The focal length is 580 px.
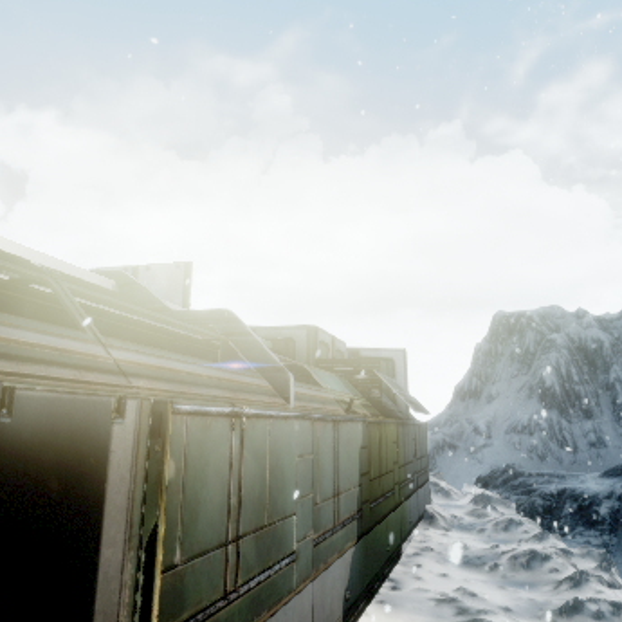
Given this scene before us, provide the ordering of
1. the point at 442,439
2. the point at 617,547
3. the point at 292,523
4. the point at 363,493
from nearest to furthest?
1. the point at 292,523
2. the point at 363,493
3. the point at 617,547
4. the point at 442,439

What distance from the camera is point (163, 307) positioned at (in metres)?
8.27

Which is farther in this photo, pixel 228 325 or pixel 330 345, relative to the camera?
pixel 330 345

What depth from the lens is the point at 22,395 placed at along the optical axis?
9.32 feet

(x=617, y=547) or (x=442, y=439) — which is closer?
(x=617, y=547)

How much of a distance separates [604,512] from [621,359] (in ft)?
63.0

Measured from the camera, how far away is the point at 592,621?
10.9m

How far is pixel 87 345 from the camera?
4042mm

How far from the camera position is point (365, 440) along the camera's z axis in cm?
1053

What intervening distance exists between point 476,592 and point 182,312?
7.77m

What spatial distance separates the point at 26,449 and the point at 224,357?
502 cm

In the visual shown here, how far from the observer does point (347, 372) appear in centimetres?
1464

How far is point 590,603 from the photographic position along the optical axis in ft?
36.7

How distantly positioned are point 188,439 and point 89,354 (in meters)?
0.94

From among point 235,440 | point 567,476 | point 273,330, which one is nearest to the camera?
point 235,440

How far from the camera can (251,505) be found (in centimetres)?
538

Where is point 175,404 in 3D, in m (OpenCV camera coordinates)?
(-0.97, 0.64, 4.07)

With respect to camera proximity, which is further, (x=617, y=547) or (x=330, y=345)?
(x=617, y=547)

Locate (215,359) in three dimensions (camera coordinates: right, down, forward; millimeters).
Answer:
(-2689, 1277, 15791)

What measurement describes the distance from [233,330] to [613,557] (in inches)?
567

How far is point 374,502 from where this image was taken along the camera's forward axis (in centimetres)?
1102

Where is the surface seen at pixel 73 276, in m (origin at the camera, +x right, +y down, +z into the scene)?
(-3.15, -0.45, 7.26)

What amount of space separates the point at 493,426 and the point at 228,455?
33046mm
